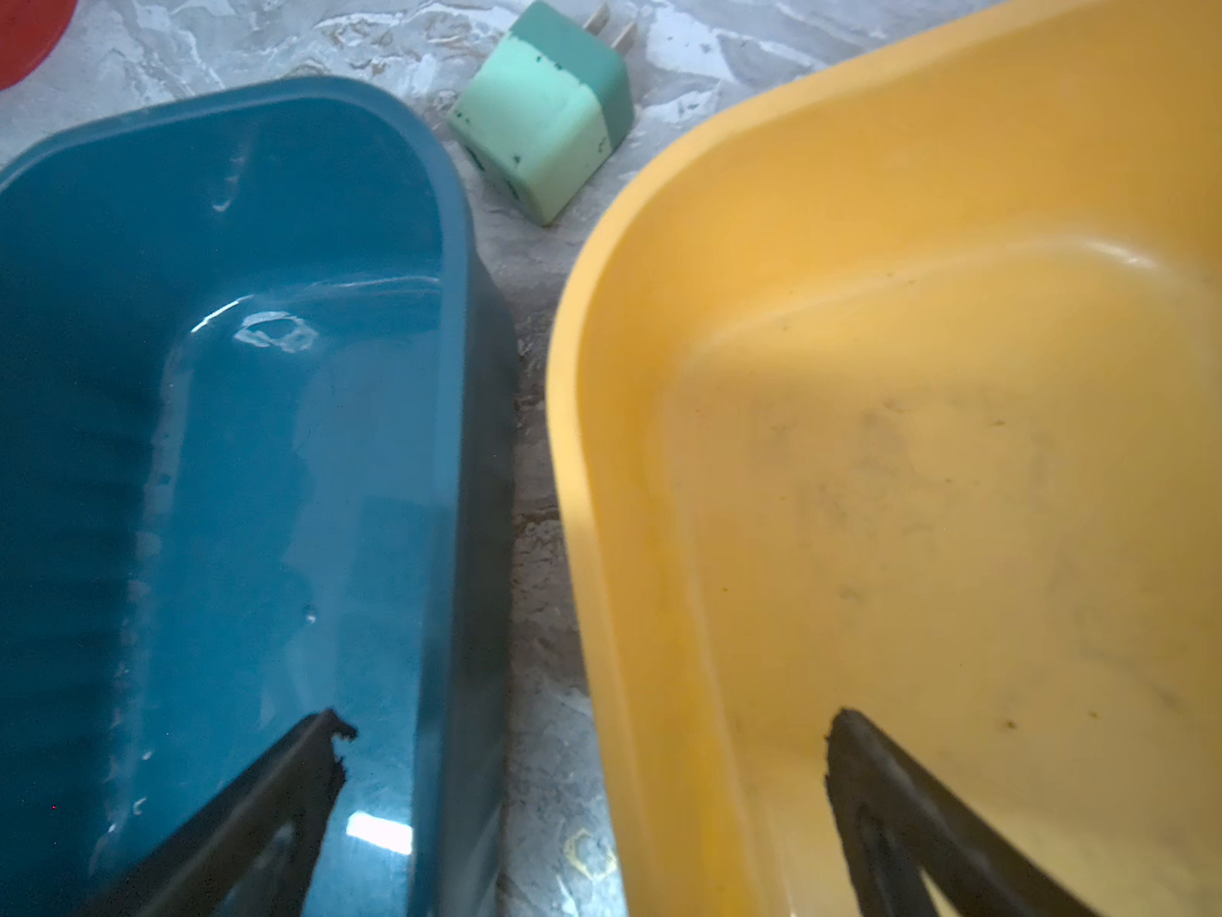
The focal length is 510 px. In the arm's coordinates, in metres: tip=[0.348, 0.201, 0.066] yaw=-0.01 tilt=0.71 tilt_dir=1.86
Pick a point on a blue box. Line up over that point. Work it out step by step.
Blue box: at (198, 396)
Going straight down, the gripper lands at: (595, 747)
Offset right in the picture ≈ -0.170 m
Offset up in the picture ≈ 0.089 m
Picture right, in the arm's axes = (cos(yaw), sin(yaw)) = (cos(-0.01), sin(-0.01)) = (1.000, -0.010)
Picture up, in the arm's axes = (-sin(yaw), cos(yaw)) = (0.010, 1.000)
Move = offset right · picture right + offset up · picture up = -0.170 · (1.000, -0.010) + 0.089 · (0.010, 1.000) = (-0.169, 0.091) m
New position = tip + move = (0.348, 0.201) + (-0.169, 0.091) = (0.179, 0.292) m
Length of the move = √((-0.169)² + 0.091²) = 0.192 m
Lined up to begin with (within 0.02 m)? 0.192 ≥ 0.02, so no
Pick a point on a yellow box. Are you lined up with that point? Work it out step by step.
Yellow box: at (994, 475)
Going straight down, the gripper lands at: (595, 747)
Offset right in the picture ≈ 0.090 m
Offset up in the picture ≈ 0.053 m
Picture right, in the arm's axes = (cos(yaw), sin(yaw)) = (cos(-0.01), sin(-0.01)) = (1.000, -0.010)
Picture up, in the arm's axes = (-sin(yaw), cos(yaw)) = (0.010, 1.000)
Move = offset right · picture right + offset up · picture up = 0.090 · (1.000, -0.010) + 0.053 · (0.010, 1.000) = (0.091, 0.052) m
New position = tip + move = (0.348, 0.201) + (0.091, 0.052) = (0.439, 0.253) m
Length of the move = √(0.091² + 0.052²) = 0.105 m
Lined up (within 0.02 m)? 0.105 ≥ 0.02, so no
